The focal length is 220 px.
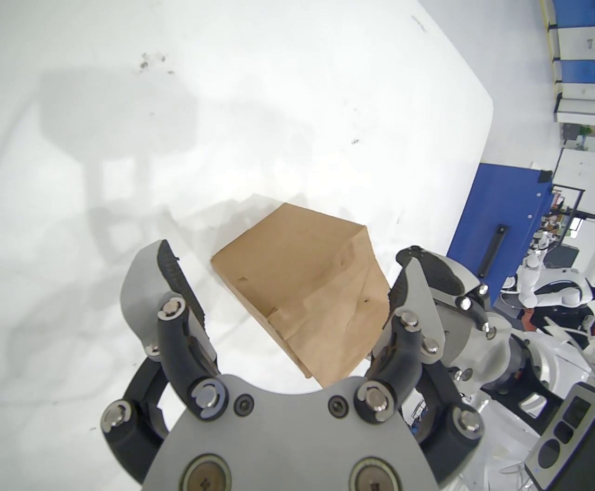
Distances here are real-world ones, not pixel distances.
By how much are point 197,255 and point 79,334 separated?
0.087 meters

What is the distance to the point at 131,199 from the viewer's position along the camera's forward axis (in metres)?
0.125

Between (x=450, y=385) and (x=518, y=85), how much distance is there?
4.311 metres

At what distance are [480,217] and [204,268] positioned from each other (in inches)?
25.79

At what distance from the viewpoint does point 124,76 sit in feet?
0.339

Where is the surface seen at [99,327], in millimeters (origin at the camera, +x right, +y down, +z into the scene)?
(-123, 50, 138)

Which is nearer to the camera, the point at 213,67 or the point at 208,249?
the point at 213,67

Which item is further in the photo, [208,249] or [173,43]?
[208,249]

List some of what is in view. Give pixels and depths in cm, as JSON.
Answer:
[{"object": "carton", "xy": [300, 288], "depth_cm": 11.8}]

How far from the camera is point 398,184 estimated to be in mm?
294

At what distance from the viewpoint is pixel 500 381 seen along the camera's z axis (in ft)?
0.577

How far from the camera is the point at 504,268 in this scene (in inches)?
19.92

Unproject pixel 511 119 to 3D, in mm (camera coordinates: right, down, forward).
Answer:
(2876, -1711, 2625)

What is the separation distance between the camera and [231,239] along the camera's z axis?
6.86 inches

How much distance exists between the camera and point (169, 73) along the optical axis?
114 millimetres

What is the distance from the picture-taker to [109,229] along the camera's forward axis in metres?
0.124

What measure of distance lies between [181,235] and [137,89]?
8.4 centimetres

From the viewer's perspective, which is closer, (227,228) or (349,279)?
(349,279)
